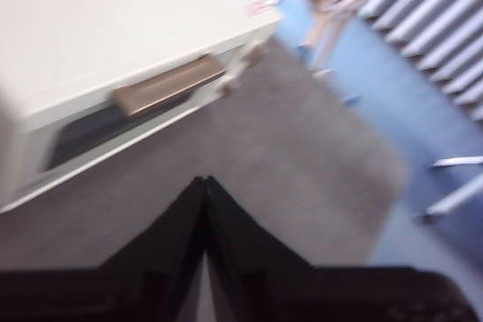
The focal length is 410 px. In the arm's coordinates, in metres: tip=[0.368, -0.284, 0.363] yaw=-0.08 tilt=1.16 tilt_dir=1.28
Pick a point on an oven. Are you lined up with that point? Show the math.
Oven: pixel (72, 45)
Spot straight below the gripper: below the image
Offset right in the image ≈ -0.056 m
Offset up in the image ≈ 0.195 m
Image right, in the arm's axes = (cos(yaw), sin(yaw)) = (cos(-0.08), sin(-0.08)) = (0.997, -0.080)
Image up, in the arm's axes = (-sin(yaw), cos(yaw)) = (0.080, 0.997)
Move = offset right * image right + offset up * image up = -0.056 * (0.997, -0.080) + 0.195 * (0.080, 0.997) = (-0.040, 0.199) m
New position = tip + move = (0.368, -0.284) + (-0.040, 0.199) = (0.328, -0.085) m
Distance to move = sqrt((-0.040)^2 + 0.199^2) = 0.203 m
Lined up (within 0.02 m)? 0.203 >= 0.02, so no
